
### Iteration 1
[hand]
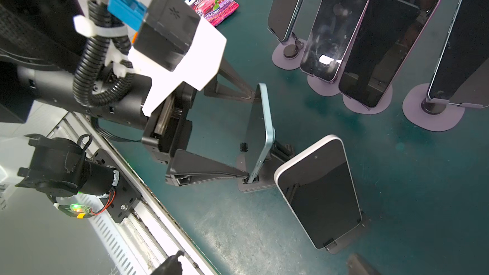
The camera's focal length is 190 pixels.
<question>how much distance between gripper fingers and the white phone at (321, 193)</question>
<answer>121 mm.</answer>

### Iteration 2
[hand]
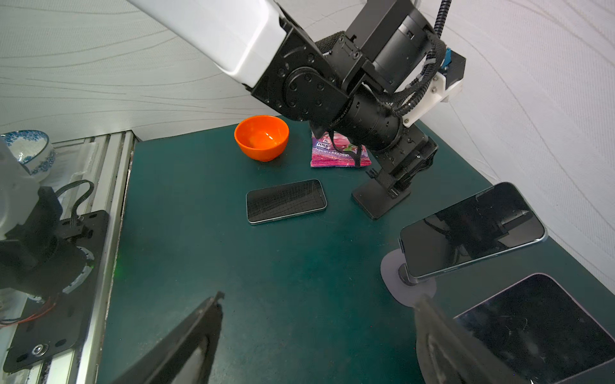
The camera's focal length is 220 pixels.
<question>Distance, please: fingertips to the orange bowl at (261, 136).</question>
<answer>445 mm.</answer>
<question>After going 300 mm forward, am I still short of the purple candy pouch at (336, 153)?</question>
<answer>Yes.</answer>

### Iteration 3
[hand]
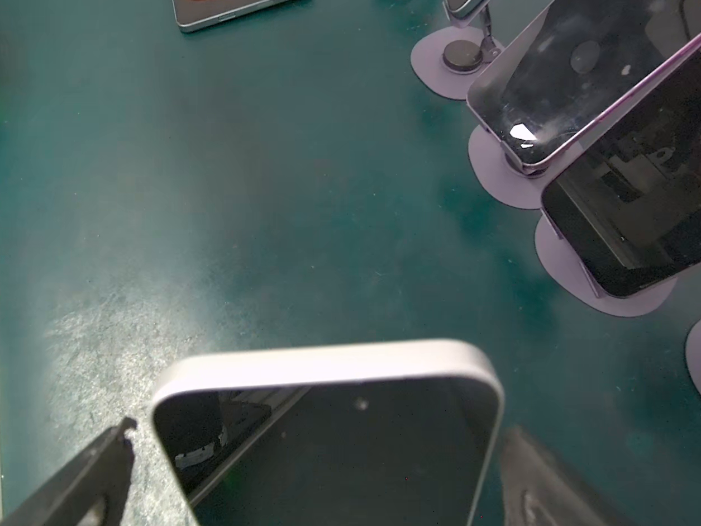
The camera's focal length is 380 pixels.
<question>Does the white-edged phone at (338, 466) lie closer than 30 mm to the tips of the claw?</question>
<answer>Yes.</answer>

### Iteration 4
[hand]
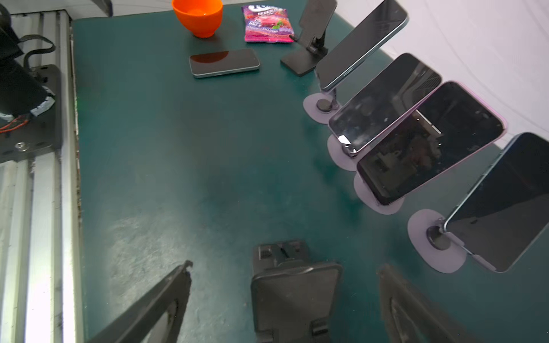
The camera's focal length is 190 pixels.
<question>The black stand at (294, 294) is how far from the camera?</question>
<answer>141 mm.</answer>

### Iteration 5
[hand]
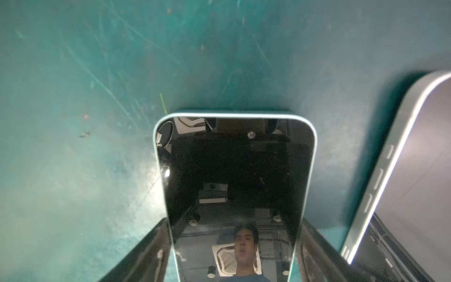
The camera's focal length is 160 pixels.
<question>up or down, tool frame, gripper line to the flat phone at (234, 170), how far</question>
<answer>Up 39 mm.</answer>
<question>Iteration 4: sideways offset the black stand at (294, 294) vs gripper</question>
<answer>Right 9 mm.</answer>
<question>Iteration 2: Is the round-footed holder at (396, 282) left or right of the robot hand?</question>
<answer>Right.</answer>
